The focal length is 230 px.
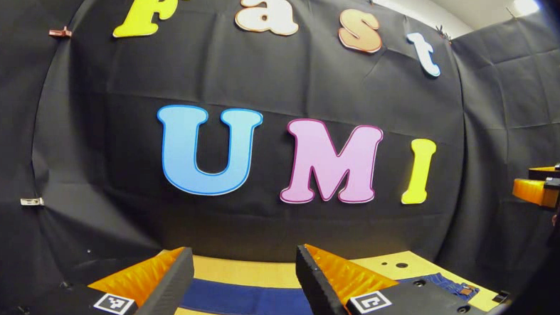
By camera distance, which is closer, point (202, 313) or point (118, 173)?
point (202, 313)

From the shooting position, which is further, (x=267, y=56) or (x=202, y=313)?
(x=267, y=56)

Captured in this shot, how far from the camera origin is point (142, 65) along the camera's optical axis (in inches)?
21.67

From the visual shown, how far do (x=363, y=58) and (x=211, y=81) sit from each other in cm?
55.6

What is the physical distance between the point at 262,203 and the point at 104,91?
64.6 centimetres

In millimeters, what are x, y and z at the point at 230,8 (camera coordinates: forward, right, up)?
(608, -144, 578)

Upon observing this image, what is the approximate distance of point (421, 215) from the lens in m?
0.84

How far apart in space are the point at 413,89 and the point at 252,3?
734 millimetres

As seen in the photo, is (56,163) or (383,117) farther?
(383,117)

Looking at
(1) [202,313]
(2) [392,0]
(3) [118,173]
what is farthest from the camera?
(2) [392,0]

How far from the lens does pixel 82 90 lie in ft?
1.63

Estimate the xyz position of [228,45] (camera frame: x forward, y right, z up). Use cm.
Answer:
(61.7, -14.8, 39.5)

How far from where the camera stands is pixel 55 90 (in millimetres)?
457

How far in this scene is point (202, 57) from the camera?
0.60 meters

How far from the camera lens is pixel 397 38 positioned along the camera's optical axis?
0.79 metres

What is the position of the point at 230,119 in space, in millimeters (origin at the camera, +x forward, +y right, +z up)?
(632, -142, 123)

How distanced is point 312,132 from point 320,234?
1.305 feet

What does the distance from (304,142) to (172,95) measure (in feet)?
1.40

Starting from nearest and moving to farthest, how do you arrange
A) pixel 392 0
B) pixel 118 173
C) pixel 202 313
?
pixel 202 313, pixel 118 173, pixel 392 0

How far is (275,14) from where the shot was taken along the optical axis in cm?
64.8

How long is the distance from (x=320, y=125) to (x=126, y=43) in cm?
70.8

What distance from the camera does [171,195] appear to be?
0.63 meters

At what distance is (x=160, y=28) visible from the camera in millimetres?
553
